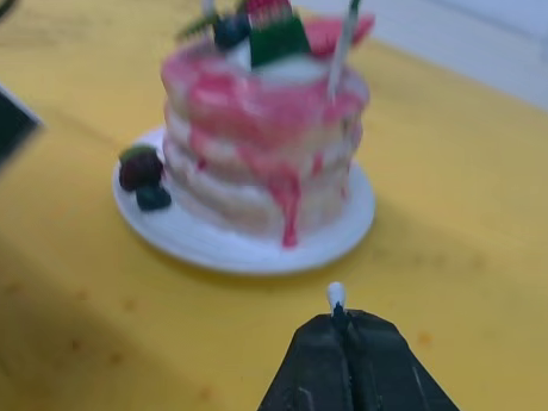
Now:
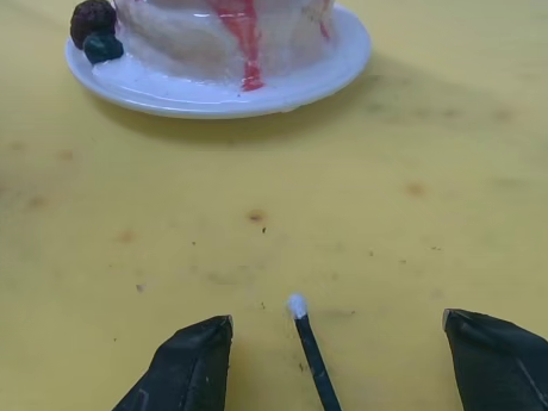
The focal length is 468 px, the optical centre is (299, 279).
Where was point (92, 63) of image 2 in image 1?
[142, 210]
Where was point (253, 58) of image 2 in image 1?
[292, 223]
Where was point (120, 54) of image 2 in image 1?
[168, 203]
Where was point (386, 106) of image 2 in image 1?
[389, 252]
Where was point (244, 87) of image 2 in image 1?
[284, 245]
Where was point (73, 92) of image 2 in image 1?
[118, 229]
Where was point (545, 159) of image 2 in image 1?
[515, 307]
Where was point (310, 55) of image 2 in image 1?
[333, 214]
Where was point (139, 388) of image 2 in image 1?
on the gripper
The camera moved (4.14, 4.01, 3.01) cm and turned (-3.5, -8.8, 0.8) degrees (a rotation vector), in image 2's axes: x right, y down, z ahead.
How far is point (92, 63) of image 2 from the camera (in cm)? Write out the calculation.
Same point in image 1: (142, 210)
Lens distortion: small
Corrected for the turn = (142, 210) rotated by (3.5, 8.8, -0.8) degrees = (216, 185)
Shift in x = 216 - 92 = 124 px
Pixels from centre = 216 - 299 = -83 px
Depth = (focal length × move right - pixels from centre × move ahead) / shift = (468 × 4.14 - (-83) × 3.01) / 124 = (1937.52 - (-249.83)) / 124 = 2187.35 / 124 = 17.6 cm
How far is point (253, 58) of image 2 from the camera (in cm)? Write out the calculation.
Same point in image 1: (292, 223)
Lens distortion: small
Corrected for the turn = (292, 223) rotated by (3.5, 8.8, -0.8) degrees = (364, 193)
Shift in y = 193 - 58 = 135 px
Pixels from centre = 193 - 279 = -86 px
Depth = (focal length × move down - pixels from centre × move ahead) / shift = (468 × 4.01 - (-86) × 3.01) / 135 = (1876.68 - (-258.86)) / 135 = 2135.54 / 135 = 15.8 cm
